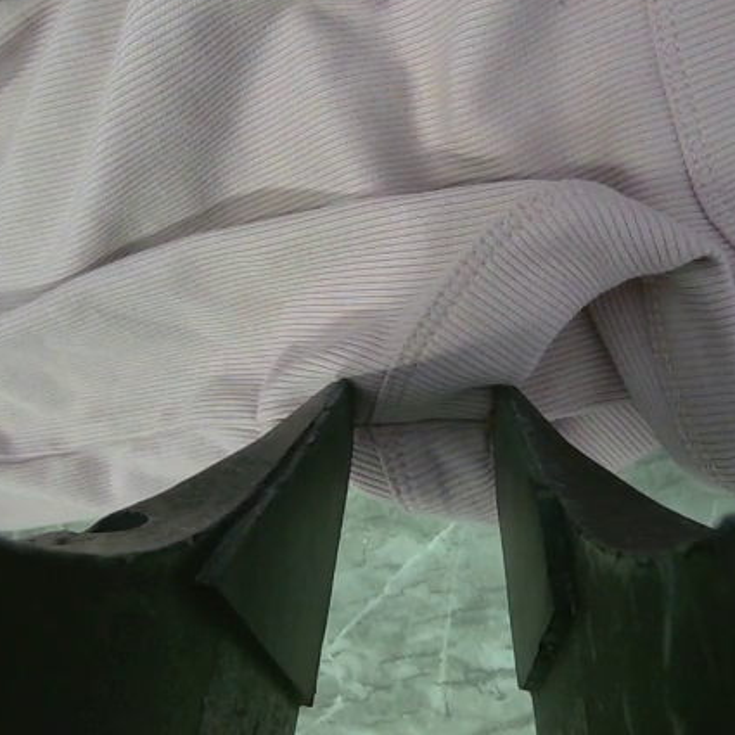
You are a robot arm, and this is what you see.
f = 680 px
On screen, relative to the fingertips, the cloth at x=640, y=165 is higher.
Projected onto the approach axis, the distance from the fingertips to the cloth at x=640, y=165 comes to 3.1 cm.
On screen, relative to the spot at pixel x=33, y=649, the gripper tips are higher.
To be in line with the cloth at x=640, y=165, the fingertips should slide 4.5 cm right.
